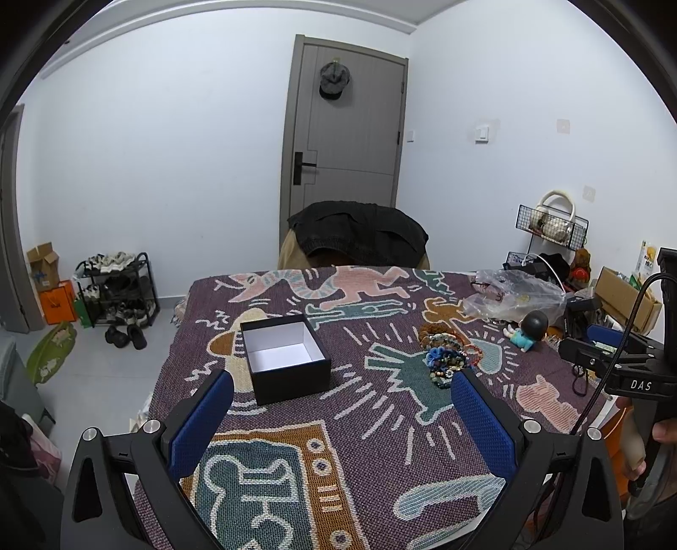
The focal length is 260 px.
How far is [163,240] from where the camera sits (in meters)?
1.51

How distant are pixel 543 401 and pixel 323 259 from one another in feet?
2.36

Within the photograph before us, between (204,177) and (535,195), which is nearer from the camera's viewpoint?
(535,195)

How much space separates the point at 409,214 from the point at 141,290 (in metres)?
1.99

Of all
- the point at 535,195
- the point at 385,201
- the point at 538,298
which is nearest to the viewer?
the point at 538,298

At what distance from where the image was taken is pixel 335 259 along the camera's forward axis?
33.72 inches

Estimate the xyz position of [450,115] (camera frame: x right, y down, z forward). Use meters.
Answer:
(0.653, -1.067, 1.182)

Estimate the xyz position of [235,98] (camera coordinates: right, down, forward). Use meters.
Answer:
(-0.687, -1.281, 1.247)

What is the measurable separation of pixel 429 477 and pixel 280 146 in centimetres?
182.3

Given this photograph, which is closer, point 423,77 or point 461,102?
point 461,102

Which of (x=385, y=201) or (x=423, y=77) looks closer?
(x=423, y=77)

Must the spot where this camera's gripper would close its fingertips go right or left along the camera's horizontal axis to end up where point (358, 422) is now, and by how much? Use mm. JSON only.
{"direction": "right", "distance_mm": 23}

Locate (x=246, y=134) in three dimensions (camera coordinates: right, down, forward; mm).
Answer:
(-617, -1051, 1398)

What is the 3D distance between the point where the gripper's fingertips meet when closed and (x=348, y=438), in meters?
0.20

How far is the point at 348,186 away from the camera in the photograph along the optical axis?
5.847ft

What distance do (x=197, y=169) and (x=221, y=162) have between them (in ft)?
0.56

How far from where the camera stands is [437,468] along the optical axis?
0.782ft

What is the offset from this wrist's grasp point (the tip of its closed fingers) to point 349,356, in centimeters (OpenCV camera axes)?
(1.4, 6.7, 28.8)

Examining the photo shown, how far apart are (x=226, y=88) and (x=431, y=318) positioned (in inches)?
71.31

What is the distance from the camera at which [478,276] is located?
621 mm

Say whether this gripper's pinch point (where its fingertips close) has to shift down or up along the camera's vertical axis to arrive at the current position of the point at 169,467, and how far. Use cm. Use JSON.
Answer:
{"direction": "down", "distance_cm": 1.8}

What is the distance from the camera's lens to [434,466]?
24.1 centimetres

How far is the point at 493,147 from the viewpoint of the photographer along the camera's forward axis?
964 mm

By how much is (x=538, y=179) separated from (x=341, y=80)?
1333 mm

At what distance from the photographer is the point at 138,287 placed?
1.39 m

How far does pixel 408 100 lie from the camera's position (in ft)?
5.02

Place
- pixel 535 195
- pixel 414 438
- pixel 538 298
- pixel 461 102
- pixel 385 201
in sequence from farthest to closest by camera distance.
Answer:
pixel 385 201 > pixel 461 102 > pixel 535 195 > pixel 538 298 > pixel 414 438
